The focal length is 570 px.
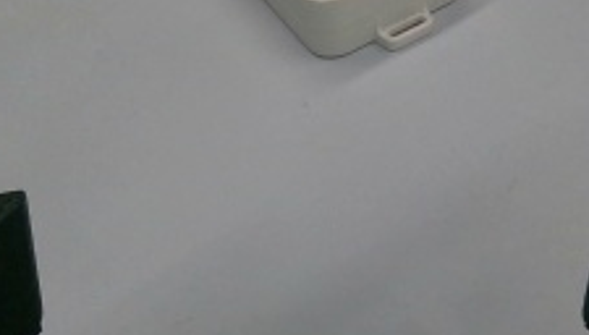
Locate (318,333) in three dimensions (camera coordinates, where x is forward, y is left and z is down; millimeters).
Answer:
(161, -7, 48)

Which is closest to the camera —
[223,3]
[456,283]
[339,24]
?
[456,283]

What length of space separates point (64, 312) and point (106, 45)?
0.134m

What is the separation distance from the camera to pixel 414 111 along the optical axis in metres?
0.207

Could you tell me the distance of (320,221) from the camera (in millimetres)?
185

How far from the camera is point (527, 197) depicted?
0.582 ft

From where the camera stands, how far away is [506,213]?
0.175 m

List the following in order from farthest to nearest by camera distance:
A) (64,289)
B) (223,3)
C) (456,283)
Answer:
(223,3) → (64,289) → (456,283)

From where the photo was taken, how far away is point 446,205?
18.0 cm

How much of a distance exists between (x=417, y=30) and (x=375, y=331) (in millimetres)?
122

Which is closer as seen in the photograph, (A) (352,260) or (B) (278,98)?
(A) (352,260)

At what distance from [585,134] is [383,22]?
8.3cm

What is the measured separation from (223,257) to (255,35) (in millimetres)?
109

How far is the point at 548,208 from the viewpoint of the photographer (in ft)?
0.572

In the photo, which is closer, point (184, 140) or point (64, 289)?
point (64, 289)

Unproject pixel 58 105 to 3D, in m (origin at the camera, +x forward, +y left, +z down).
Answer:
(0.243, 0.102, -0.026)

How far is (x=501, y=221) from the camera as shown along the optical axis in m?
0.174

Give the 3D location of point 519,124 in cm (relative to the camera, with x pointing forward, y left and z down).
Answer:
(19.5, -7.5, -1.4)

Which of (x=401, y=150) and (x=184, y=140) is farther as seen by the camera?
(x=184, y=140)

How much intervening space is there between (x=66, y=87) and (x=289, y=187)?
12.0cm

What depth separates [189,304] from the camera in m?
0.174

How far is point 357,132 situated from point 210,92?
0.064 meters

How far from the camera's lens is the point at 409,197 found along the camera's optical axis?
0.185 metres
